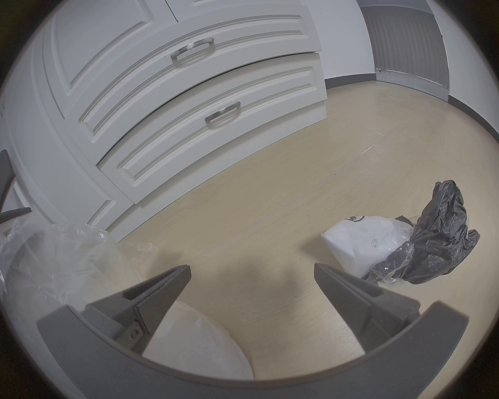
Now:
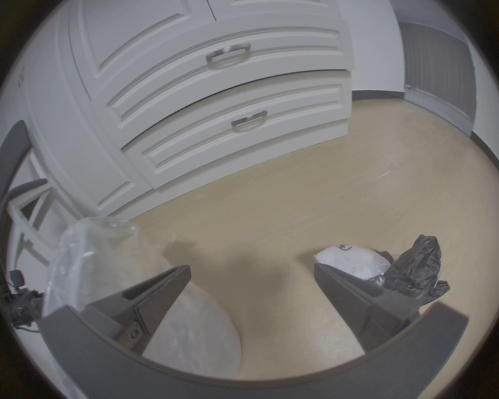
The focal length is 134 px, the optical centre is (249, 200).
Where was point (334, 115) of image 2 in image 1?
[309, 99]
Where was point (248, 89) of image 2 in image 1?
[217, 82]
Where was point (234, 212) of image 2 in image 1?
[221, 212]
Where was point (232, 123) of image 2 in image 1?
[206, 119]
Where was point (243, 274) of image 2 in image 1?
[239, 280]
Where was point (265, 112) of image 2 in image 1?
[238, 103]
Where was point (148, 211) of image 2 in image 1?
[134, 230]
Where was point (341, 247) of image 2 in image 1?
[352, 219]
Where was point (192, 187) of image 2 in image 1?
[176, 197]
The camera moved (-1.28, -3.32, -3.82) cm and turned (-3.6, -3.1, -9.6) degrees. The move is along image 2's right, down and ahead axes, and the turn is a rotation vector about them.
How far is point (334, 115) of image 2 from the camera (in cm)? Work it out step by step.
Match in image 1: (309, 99)
Lens distortion: too large to triangulate
Estimated depth ≈ 38.2 cm
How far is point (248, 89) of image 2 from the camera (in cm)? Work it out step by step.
Match in image 1: (217, 82)
Lens distortion: too large to triangulate
Estimated depth ≈ 29.3 cm
